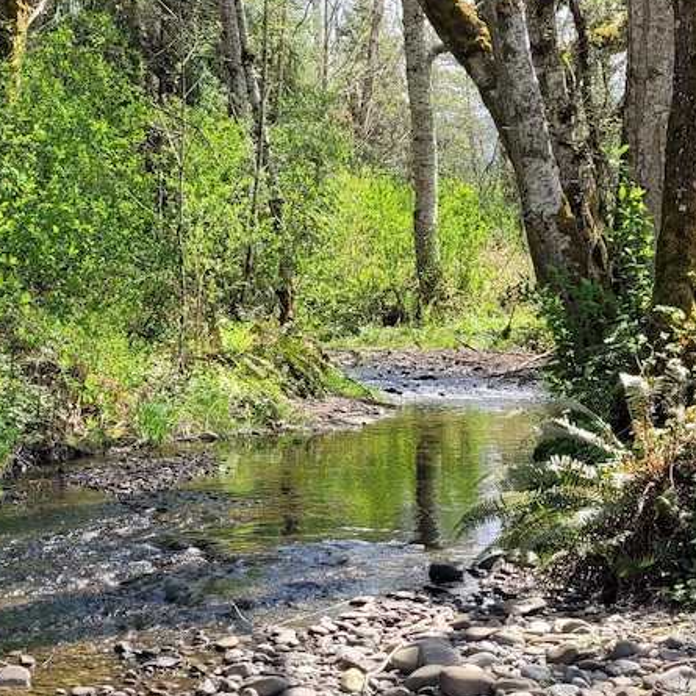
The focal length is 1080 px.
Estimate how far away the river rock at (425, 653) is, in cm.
502.7
